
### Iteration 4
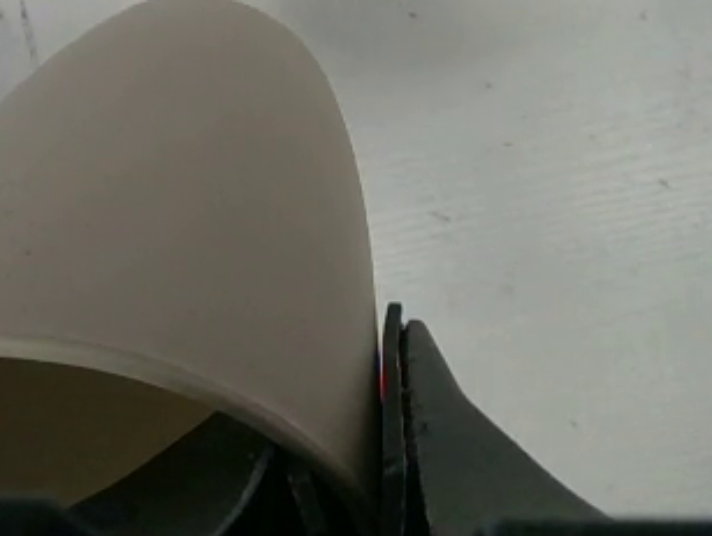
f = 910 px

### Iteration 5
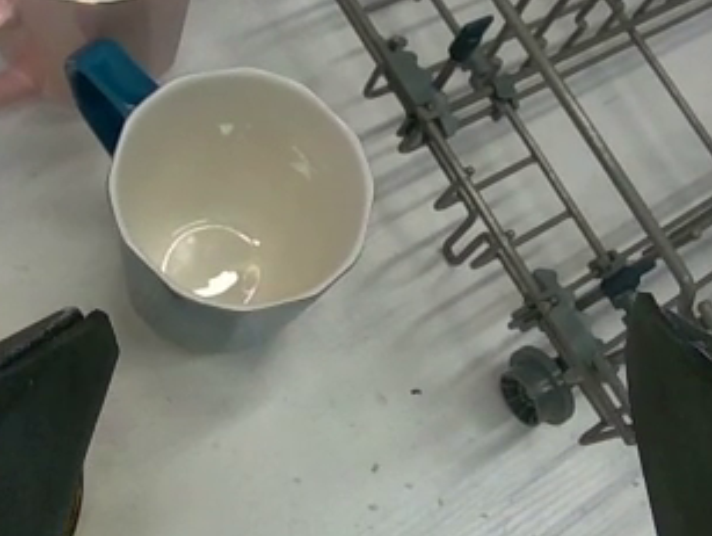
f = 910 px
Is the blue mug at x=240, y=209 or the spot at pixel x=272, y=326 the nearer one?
spot at pixel x=272, y=326
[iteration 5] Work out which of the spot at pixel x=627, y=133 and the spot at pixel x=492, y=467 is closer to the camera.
spot at pixel x=492, y=467
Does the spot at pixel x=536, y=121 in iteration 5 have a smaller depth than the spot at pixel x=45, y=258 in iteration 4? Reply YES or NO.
NO
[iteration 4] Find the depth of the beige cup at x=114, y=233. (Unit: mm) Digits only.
96
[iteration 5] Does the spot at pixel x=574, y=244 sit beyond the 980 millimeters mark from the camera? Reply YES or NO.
NO
